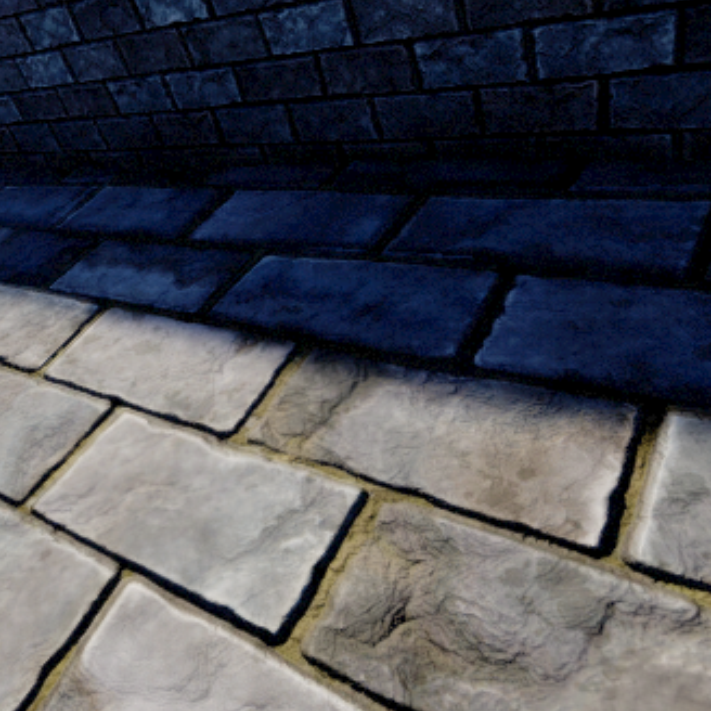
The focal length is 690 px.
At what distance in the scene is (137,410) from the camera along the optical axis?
1.43 meters

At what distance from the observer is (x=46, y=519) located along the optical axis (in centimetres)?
126

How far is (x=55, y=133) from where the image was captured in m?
2.54

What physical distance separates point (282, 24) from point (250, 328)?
2.74 feet

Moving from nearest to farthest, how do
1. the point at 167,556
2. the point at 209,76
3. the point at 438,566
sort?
the point at 438,566 → the point at 167,556 → the point at 209,76

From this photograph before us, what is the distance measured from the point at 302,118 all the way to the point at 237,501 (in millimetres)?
1222

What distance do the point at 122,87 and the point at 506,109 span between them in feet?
4.22

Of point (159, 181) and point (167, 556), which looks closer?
point (167, 556)

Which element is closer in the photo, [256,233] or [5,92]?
[256,233]

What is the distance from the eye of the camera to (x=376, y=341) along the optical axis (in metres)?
1.39

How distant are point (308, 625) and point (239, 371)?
1.87ft

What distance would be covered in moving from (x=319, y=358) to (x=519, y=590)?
61cm

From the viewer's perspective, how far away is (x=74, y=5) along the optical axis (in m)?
2.03

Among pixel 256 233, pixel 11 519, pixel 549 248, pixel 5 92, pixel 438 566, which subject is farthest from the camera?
pixel 5 92

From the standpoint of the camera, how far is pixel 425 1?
156cm

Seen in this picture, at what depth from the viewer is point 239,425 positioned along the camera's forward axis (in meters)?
1.33

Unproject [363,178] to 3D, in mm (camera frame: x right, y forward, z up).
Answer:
(14, 1911, 492)

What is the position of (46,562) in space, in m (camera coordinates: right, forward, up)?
(-0.53, 1.15, -0.35)

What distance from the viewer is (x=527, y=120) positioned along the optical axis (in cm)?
167

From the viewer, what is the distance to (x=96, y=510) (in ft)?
4.04

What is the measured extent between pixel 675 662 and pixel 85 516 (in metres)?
0.92

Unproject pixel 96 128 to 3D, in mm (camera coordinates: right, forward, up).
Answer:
(-957, 2405, 838)

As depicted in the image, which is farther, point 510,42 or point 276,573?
point 510,42
